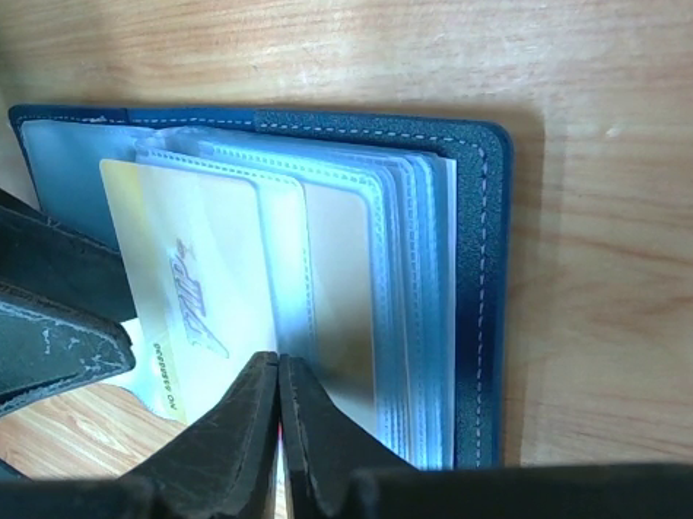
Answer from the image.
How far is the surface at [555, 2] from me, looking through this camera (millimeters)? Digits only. 100
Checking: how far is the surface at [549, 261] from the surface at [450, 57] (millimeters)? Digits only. 40
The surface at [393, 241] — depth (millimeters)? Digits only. 119
